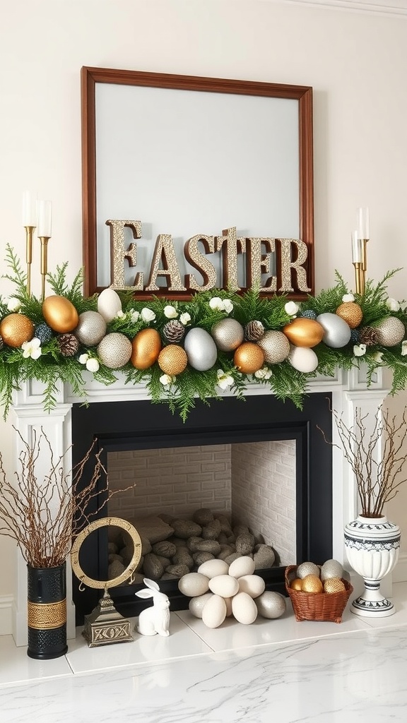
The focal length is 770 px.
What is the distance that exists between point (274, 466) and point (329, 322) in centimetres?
87

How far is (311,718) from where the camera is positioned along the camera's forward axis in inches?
89.4

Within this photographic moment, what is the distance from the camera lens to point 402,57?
11.7ft

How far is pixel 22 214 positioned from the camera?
2.86 metres

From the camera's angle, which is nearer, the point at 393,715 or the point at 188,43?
the point at 393,715

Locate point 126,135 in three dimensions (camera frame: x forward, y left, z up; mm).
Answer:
(3105, 310, 906)

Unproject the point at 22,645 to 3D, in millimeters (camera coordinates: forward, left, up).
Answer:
(2871, 672, -1055)

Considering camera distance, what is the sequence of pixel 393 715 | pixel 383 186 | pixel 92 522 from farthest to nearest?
pixel 383 186, pixel 92 522, pixel 393 715

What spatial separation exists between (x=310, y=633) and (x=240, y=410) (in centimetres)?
91

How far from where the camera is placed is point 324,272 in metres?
3.44

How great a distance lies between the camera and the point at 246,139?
3.29 m

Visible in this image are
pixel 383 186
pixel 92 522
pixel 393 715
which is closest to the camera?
pixel 393 715

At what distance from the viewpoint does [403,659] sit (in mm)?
2688

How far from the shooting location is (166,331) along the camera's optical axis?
9.21ft

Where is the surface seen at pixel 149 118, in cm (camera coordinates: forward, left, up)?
(314, 22, 99)

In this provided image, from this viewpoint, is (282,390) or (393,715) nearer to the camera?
(393,715)

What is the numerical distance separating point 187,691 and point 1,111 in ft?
7.20

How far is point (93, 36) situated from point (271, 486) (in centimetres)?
209

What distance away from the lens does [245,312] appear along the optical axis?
299cm

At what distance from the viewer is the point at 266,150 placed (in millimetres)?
3322

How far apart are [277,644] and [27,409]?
4.11 ft

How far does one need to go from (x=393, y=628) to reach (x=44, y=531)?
1396 mm

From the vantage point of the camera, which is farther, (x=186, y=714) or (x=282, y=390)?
(x=282, y=390)
